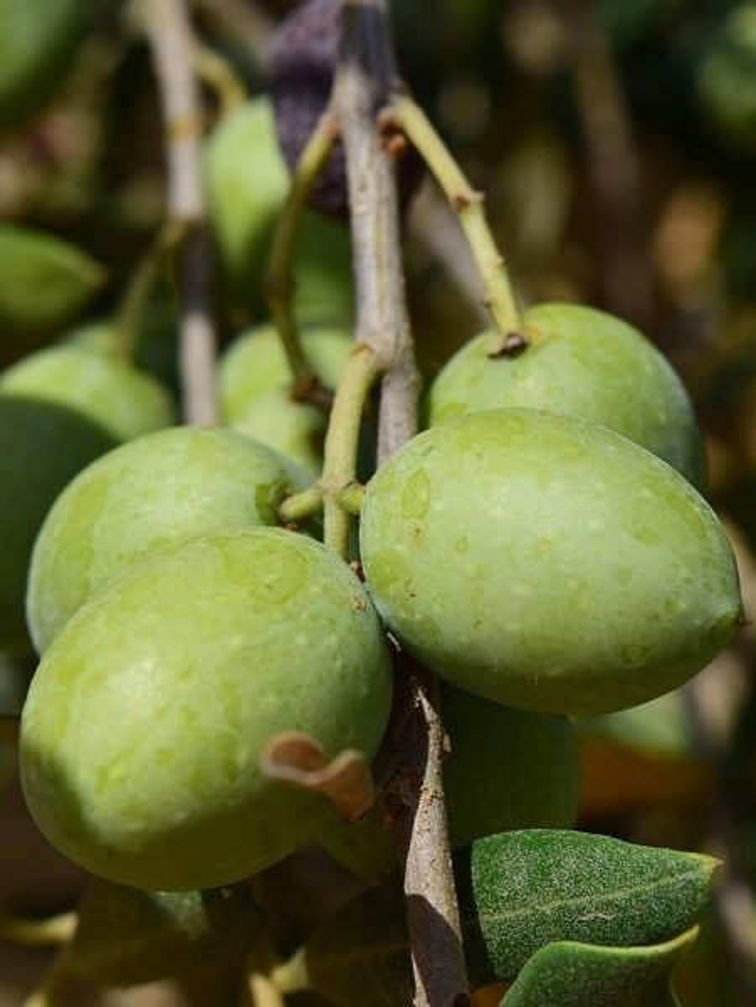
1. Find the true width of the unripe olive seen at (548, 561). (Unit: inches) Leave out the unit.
0.7
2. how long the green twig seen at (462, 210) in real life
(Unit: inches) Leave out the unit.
0.8
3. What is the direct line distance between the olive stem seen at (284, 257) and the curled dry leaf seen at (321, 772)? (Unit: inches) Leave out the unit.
2.5
